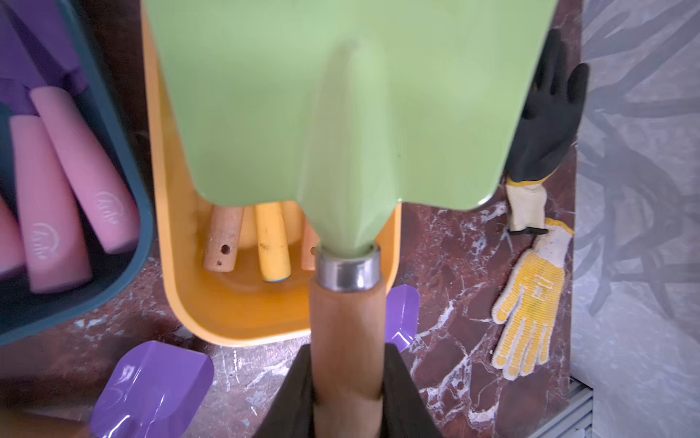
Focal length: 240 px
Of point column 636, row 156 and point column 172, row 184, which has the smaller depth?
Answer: point column 172, row 184
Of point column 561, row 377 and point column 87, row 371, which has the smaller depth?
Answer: point column 87, row 371
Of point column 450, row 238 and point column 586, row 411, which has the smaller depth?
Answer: point column 450, row 238
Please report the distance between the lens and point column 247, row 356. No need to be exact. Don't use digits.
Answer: twenty-three centimetres
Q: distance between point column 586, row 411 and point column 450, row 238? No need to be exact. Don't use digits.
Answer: fifty-one centimetres
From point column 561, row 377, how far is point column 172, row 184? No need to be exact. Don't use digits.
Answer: sixty-four centimetres
